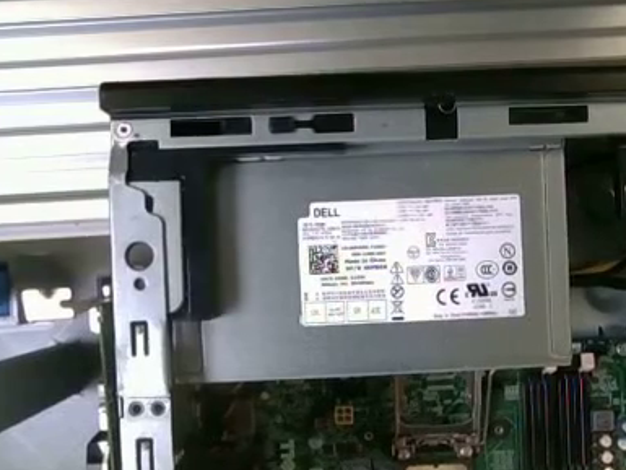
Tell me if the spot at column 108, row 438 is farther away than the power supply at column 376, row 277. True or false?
True.

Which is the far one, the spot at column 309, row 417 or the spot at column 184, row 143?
The spot at column 309, row 417.

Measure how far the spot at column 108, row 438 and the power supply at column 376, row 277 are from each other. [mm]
Approx. 152 millimetres.

